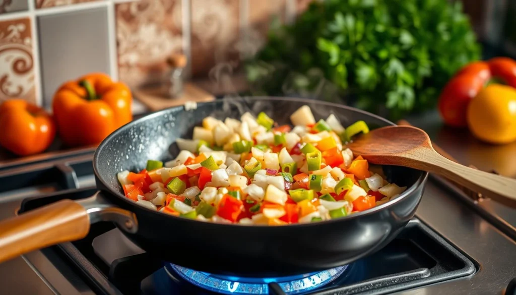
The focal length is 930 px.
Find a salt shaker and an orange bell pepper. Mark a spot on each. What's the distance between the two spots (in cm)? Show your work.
Salt shaker: pixel (174, 76), depth ≈ 115.1 cm
Orange bell pepper: pixel (91, 108), depth ≈ 105.5 cm
Difference in the image plane ≈ 9.7 cm
Depth difference = 115.1 − 105.5 = 9.6 cm
Straight-line distance = √(difference in the image plane² + depth difference²) = √(9.7² + 9.6²) = 13.6 cm
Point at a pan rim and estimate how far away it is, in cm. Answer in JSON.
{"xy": [297, 225], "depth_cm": 76.4}
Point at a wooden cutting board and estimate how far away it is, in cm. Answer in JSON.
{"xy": [166, 102], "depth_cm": 115.2}
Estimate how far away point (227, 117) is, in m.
1.016
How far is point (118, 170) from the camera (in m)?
0.923
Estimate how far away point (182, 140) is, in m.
0.990
